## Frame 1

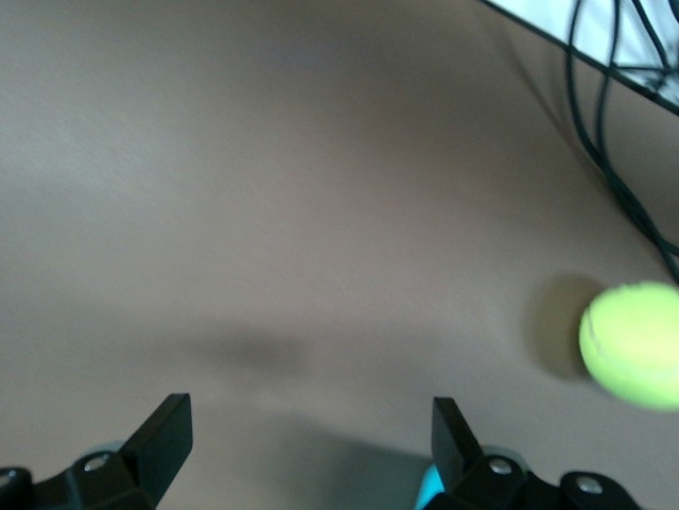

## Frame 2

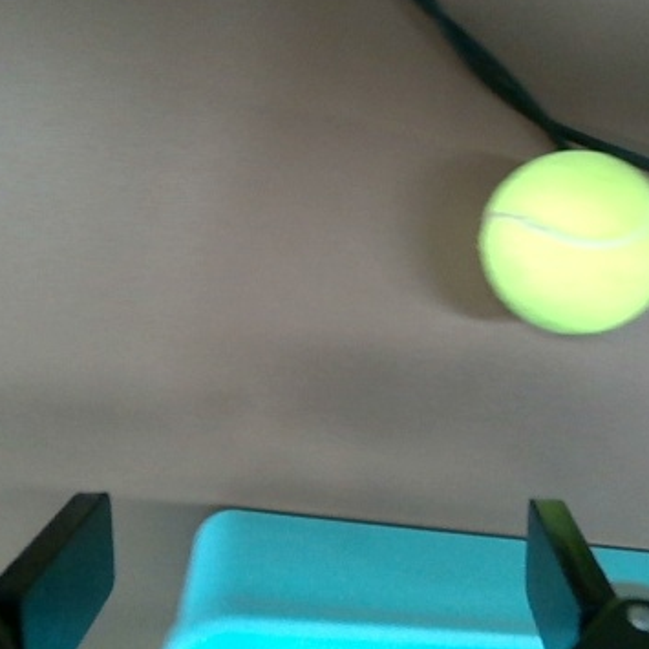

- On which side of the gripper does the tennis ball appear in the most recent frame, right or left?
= right
